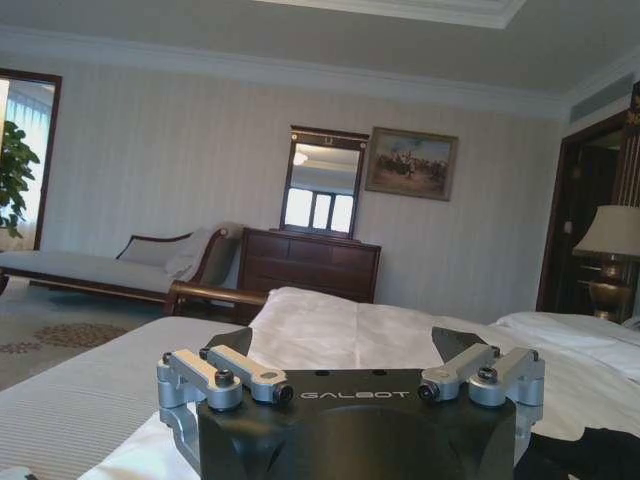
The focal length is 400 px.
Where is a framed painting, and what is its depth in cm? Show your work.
Location: (410, 164)
Edges: (368, 157), (453, 169)
Size in pixels = sqrt((453 - 368)^2 + (169 - 157)^2) = 86 px
Actual size: about 79.5 cm
Depth = focal length * actual size / size in pixels = 400 * 79.5 / 86 = 369.8 cm
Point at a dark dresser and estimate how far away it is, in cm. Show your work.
Location: (338, 267)
Edges: (241, 258), (376, 273)
Size in pixels = sqrt((376 - 241)^2 + (273 - 258)^2) = 136 px
Actual size: about 112.2 cm
Depth = focal length * actual size / size in pixels = 400 * 112.2 / 136 = 330.0 cm
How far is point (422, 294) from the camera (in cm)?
367.5
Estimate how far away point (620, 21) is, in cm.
247.2
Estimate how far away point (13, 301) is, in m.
3.083
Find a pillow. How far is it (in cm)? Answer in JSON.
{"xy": [190, 254], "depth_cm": 324.0}
